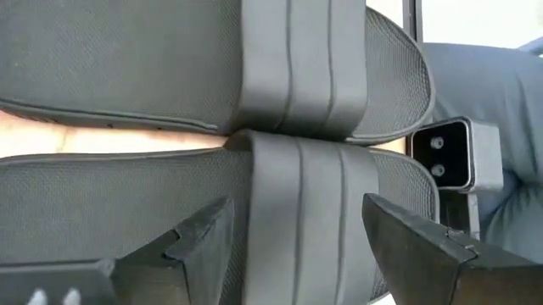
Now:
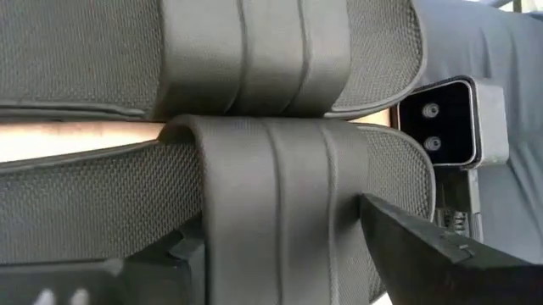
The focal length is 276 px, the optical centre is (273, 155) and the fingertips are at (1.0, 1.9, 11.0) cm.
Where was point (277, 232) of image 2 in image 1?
[298, 220]
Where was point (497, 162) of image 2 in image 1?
[490, 188]
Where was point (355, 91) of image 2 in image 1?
[373, 123]
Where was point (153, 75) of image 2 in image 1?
[228, 103]
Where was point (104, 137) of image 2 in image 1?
[185, 144]
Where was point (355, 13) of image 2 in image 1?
[374, 64]
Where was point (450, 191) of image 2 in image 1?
[455, 214]
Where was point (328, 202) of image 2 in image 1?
[341, 206]
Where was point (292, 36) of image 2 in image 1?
[323, 82]
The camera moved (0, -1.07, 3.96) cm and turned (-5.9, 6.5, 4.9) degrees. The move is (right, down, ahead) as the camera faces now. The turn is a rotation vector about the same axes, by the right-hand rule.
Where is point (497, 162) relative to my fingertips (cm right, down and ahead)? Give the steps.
Same point in image 1: (490, 188)
Lens distortion: small
Corrected for the turn = (490, 188) rotated by (5.9, -6.5, -4.9) degrees = (443, 142)
Disparity in x = 443 − 497 = -54 px
Pixels from centre = 443 − 273 = 170 px
Depth = (focal length × move right − pixels from centre × move ahead) / disparity = (276 × 0 − 170 × 3.96) / (-54) = (0 − 673.2) / (-54) = -673.2 / (-54) = 12.5 cm
Right of the camera ≈ 10.3 cm
Down from the camera ≈ 0.3 cm
From the fingertips = (right, down, depth) − fingertips = (10.3, 0.3, 12.5) − (1.0, 1.9, 11.0) = (9.3, -1.6, 1.5) cm
Between the fingers? no
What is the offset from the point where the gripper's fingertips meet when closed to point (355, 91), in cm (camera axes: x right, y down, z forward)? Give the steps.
Same point in image 1: (373, 123)
Lens distortion: small
Corrected for the turn = (373, 123) rotated by (5.9, -6.5, -4.9) degrees = (336, 88)
Disparity in x = 336 − 355 = -19 px
Pixels from centre = 336 − 273 = 63 px
Depth = (focal length × move right − pixels from centre × move ahead) / disparity = (276 × 0 − 63 × 3.96) / (-19) = (0 − 249.48) / (-19) = -249.48 / (-19) = 13.1 cm
Right of the camera = (x − centre x) × depth / focal length = (355 − 273) × 13.1 / 276 = 3.9 cm
Down from the camera = (y − centre y) × depth / focal length = (91 − 155) × 13.1 / 276 = -3.0 cm
From the fingertips = (right, down, depth) − fingertips = (3.9, -3.0, 13.1) − (1.0, 1.9, 11.0) = (2.9, -4.9, 2.1) cm
Between the fingers? no
